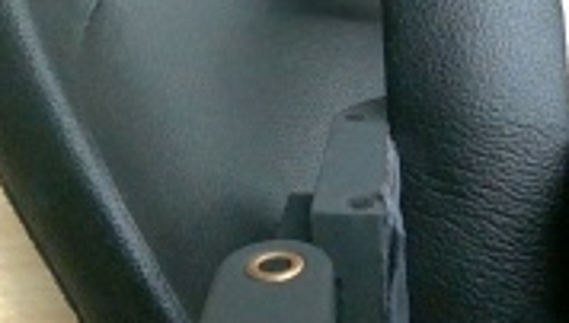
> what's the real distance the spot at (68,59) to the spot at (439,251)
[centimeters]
roughly 5.3 cm
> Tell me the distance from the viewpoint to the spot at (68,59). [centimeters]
Its depth is about 9.5 cm.
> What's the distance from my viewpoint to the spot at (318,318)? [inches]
Approximately 2.5 in.
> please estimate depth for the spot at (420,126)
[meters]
It's about 0.081 m away.
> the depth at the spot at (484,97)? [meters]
Its depth is about 0.079 m.
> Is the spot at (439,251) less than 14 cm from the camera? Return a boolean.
true
